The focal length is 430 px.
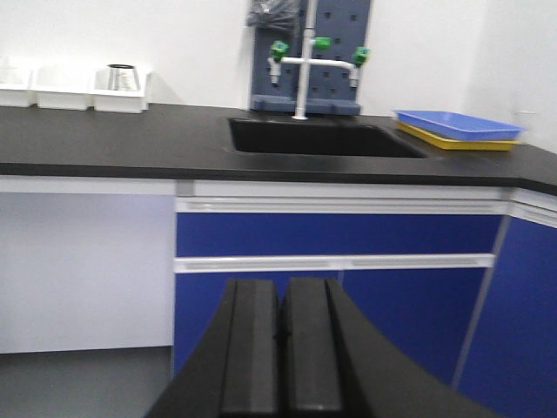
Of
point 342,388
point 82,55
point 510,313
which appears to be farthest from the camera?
point 82,55

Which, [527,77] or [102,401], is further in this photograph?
[527,77]

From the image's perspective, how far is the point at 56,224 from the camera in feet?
4.00

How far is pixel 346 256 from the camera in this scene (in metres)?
1.02

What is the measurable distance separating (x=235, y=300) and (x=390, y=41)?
63.59 inches

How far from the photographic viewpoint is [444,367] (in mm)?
1223

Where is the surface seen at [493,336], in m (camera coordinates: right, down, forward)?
(0.576, 0.379, 1.156)

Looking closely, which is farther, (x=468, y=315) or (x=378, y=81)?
(x=378, y=81)

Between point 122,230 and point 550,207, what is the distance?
110.7 cm

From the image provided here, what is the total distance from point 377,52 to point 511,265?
86.8cm

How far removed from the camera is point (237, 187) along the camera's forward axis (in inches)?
35.30

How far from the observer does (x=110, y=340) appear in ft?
4.52

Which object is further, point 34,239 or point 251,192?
point 34,239

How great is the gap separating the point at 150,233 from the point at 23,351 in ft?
1.84

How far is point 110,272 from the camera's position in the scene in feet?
4.24

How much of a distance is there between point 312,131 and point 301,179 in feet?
1.74

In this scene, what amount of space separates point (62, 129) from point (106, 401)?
0.75m

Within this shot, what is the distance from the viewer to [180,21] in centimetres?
142.8

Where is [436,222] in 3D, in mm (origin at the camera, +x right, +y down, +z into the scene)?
(378, 67, 1028)

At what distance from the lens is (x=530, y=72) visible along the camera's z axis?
4.433 feet

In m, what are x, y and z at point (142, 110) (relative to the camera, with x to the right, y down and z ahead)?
(-0.411, -0.257, 1.324)

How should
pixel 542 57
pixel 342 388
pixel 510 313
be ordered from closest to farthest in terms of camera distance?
1. pixel 342 388
2. pixel 510 313
3. pixel 542 57

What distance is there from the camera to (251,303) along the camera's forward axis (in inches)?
4.01
